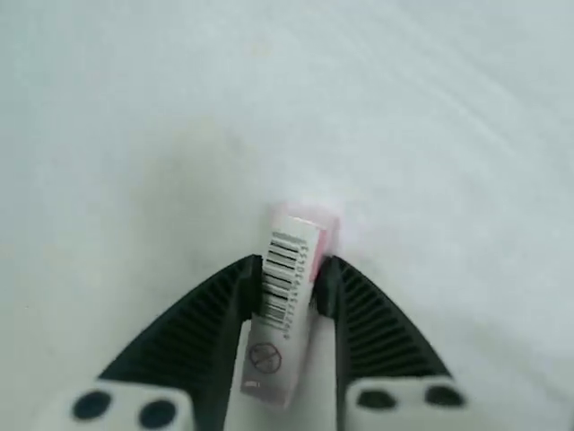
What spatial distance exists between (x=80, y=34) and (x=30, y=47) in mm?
28

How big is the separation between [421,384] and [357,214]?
59mm

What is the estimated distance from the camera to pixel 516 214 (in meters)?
0.111

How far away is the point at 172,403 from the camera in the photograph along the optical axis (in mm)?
75

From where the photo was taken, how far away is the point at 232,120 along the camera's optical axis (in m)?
0.135

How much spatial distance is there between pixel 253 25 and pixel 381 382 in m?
0.106

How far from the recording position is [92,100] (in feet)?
0.517

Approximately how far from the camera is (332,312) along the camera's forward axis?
0.115 metres

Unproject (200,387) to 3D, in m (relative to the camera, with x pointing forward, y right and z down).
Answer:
(0.082, -0.016, 0.036)

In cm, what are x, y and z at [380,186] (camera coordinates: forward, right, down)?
(12.2, 2.9, -0.7)

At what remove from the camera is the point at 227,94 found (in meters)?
0.134

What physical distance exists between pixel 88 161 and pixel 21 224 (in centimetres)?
5.5

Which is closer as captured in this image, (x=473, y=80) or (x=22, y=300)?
(x=473, y=80)

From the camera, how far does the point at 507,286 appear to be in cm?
11.6

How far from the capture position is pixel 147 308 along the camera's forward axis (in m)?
0.172

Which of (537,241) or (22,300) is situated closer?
(537,241)

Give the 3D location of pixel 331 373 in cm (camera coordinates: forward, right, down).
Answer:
(14.4, 1.7, 5.7)

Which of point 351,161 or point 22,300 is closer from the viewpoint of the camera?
point 351,161

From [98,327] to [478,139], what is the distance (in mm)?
173

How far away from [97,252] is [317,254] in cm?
10.6

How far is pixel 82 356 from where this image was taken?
195mm
